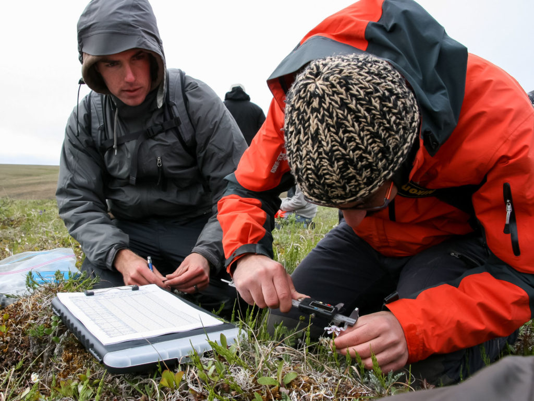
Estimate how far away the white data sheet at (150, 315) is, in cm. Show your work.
Edge pixels: (57, 293), (222, 323)
Physical size ≈ 30.0 cm
Size in pixels = √((222 - 57)² + (323 - 293)²) = 168 px
Focal length ≈ 470 px
Distance = focal length × physical size / size in pixels = 470 × 30.0 / 168 = 83.9 cm
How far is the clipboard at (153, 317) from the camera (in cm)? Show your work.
Edge pixels: (51, 301), (245, 333)
Physical size ≈ 29.5 cm
Size in pixels = √((245 - 51)² + (333 - 301)²) = 197 px
Distance = focal length × physical size / size in pixels = 470 × 29.5 / 197 = 70.4 cm
